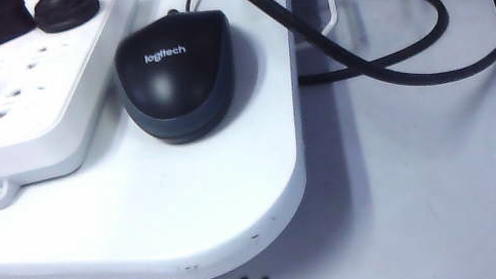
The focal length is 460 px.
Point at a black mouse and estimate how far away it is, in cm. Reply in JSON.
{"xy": [173, 65], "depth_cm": 21.9}
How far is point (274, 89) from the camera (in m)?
0.244
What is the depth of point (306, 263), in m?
0.229
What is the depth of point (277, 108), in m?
0.231
